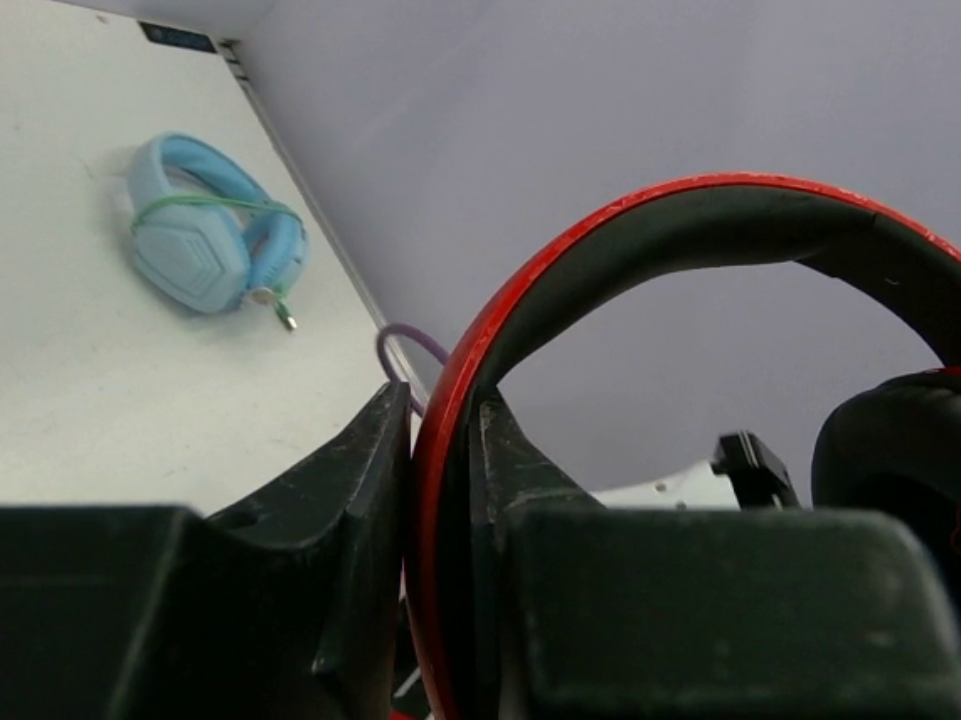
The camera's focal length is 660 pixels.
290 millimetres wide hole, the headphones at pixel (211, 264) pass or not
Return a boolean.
True
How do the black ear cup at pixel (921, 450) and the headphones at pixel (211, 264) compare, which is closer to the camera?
black ear cup
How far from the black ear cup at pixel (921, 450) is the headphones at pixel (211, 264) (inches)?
23.0
